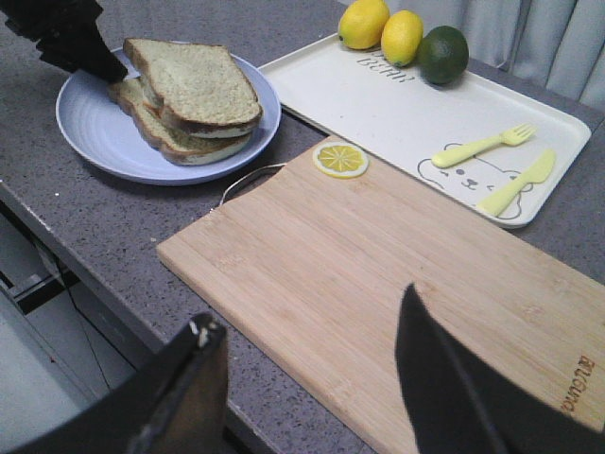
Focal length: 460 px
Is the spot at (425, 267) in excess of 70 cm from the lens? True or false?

false

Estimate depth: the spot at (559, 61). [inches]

roughly 25.9 in

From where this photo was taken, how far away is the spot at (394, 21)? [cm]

roughly 65.7 cm

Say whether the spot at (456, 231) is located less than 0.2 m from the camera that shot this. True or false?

false

